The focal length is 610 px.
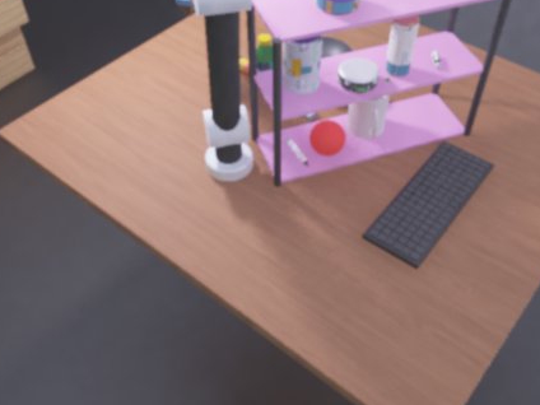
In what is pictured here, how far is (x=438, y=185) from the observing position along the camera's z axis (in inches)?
53.01

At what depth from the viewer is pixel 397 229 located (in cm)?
126.4

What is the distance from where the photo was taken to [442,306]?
3.817 ft

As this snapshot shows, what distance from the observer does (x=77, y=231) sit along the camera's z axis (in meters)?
2.406

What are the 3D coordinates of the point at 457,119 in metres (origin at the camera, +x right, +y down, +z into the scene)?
(0.468, -0.208, 1.513)

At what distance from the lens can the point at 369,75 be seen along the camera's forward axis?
49.67 inches

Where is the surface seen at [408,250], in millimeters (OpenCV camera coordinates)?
(278, 96, 1230)

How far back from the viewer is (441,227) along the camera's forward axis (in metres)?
1.268

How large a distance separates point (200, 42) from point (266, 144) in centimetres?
46.8

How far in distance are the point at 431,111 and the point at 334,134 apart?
1.023 ft

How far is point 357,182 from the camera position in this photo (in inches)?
54.14

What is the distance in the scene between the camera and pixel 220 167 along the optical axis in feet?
4.470

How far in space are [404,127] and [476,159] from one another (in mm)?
191

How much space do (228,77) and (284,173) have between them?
31.9 centimetres

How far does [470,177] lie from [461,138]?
0.149m

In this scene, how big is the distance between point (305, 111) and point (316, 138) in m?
0.140

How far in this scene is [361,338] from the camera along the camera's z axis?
3.683 ft

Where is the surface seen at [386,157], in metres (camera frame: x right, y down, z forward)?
(0.273, -0.106, 1.427)
